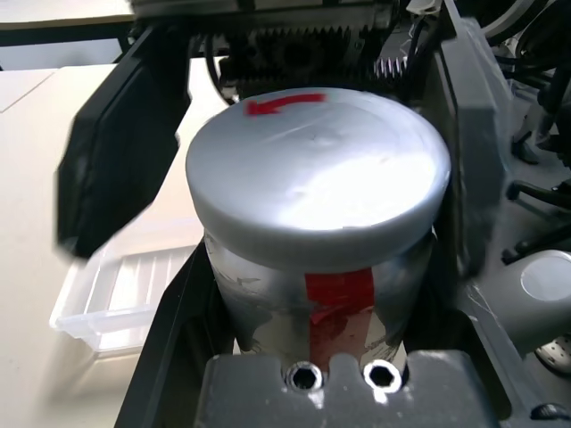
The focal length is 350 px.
Which is closer to where the photo was taken from, point (543, 287) or point (443, 183)?
[A] point (443, 183) [B] point (543, 287)
[A] point (443, 183)
Which is closer to where the photo was taken from, point (84, 170) or point (37, 322)?
[A] point (37, 322) [B] point (84, 170)
[B] point (84, 170)
Which is closer to where the photo was taken from, point (424, 209) or point (458, 64)?
[A] point (458, 64) [B] point (424, 209)
[B] point (424, 209)
I need the actual distance from point (443, 183) to point (424, 209), not the on-screen one.
0.4 in
Looking at this photo, what's the depth of point (144, 47)?
[A] 4.3 in [B] 2.0 in [C] 0.9 in
[A] 4.3 in
